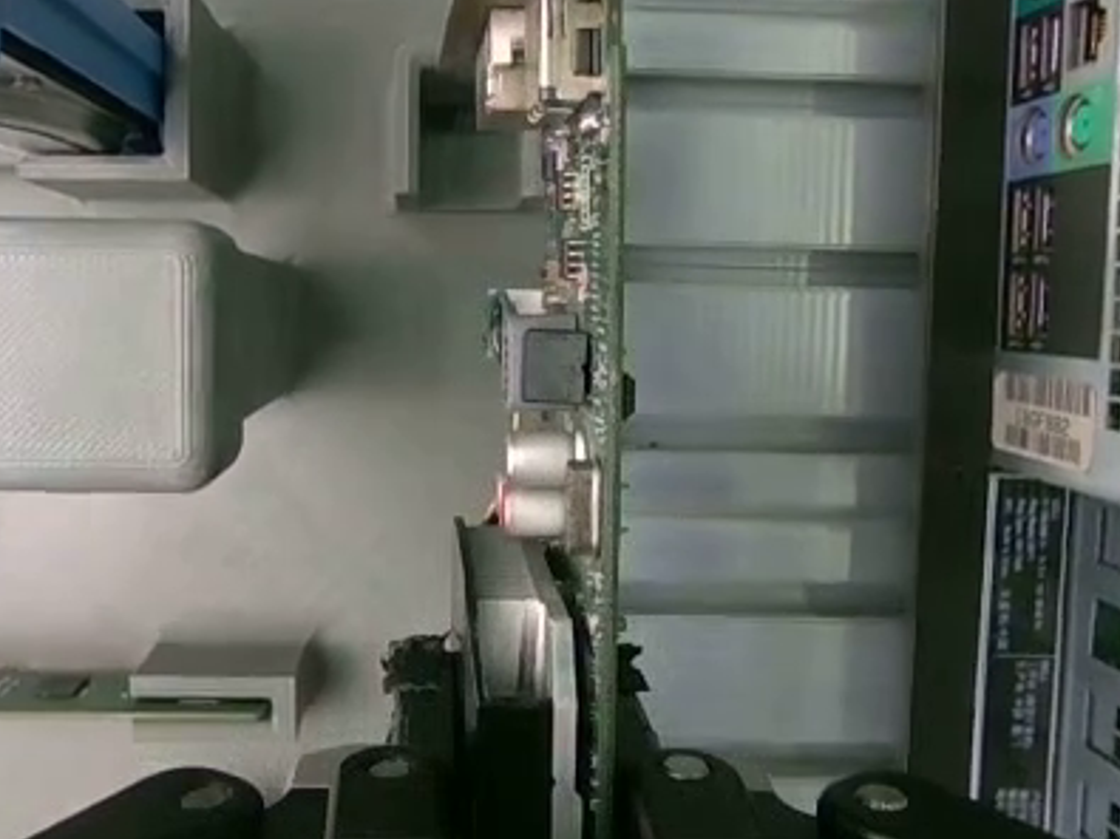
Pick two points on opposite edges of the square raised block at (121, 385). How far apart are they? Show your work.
Real span ≈ 2.8 cm
Opposite edges: (121, 219), (121, 491)
Span in the image = 491 - 219 = 272 px
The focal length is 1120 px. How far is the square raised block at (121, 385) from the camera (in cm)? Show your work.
Distance = focal length × real span / span in the image = 1120 × 2.8 / 272 = 11.5 cm
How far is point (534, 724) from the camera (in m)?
0.117
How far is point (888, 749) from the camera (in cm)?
26.6
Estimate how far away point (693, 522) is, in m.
0.264
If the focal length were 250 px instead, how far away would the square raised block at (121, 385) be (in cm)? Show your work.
Distance = focal length × real span / span in the image = 250 × 2.8 / 272 = 2.6 cm
